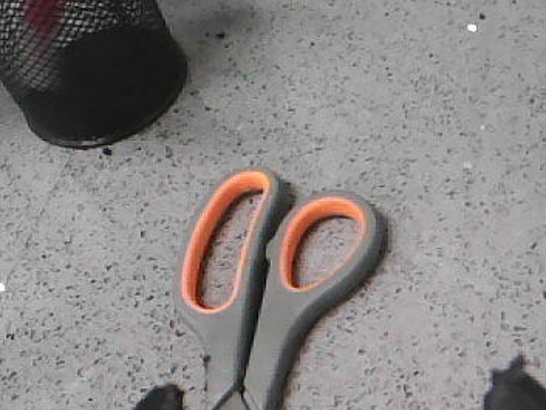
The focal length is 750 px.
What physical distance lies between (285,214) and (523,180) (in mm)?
95

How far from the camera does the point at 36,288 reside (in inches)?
12.60

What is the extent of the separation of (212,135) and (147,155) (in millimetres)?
31

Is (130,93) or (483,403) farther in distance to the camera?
(130,93)

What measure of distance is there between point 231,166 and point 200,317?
8.2 cm

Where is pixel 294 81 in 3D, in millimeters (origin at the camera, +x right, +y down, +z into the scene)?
(10, -58, 358)

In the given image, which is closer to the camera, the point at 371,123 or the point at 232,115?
the point at 371,123

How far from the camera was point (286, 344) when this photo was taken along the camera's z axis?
263 millimetres

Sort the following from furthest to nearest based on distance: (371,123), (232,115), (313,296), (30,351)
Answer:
(232,115)
(371,123)
(30,351)
(313,296)

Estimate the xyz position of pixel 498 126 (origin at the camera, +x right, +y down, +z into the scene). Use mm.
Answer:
(93, -33, 308)

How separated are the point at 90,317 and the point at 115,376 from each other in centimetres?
3.0

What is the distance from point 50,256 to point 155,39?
10.9 centimetres

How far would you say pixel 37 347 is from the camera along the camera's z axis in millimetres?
302

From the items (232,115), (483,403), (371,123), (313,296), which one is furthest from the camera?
(232,115)

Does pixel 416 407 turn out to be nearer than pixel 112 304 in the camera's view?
Yes

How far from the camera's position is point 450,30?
351 mm

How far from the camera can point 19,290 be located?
0.32 metres

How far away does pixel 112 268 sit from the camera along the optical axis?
316 millimetres

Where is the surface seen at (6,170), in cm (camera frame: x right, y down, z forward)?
(-12.3, -1.6, 36.9)

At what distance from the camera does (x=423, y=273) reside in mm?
275

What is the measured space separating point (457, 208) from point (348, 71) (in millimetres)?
96

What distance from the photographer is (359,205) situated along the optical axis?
0.946ft

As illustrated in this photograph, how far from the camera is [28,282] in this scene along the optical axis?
1.059ft
